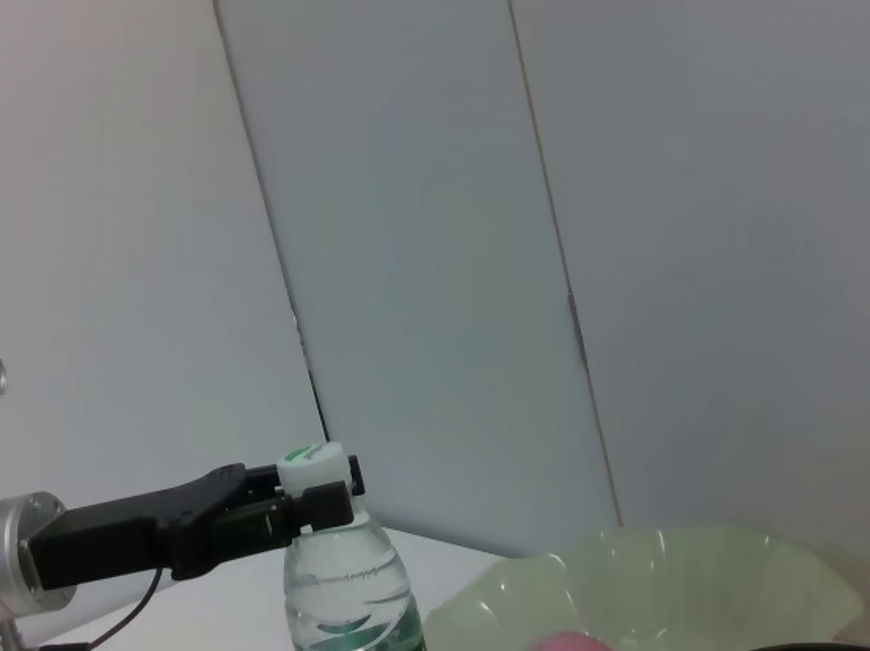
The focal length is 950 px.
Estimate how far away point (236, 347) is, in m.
0.917
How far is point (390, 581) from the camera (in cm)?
42.9
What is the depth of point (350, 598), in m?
0.421
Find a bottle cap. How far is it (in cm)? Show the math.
Location: (316, 463)
Edge pixels: (278, 474), (348, 464)
Size in pixels = sqrt((348 - 278)**2 + (474 - 464)**2) = 71 px
True size ~ 3.2 cm
Depth = focal length * true size / size in pixels = 950 * 3.2 / 71 = 42.8 cm
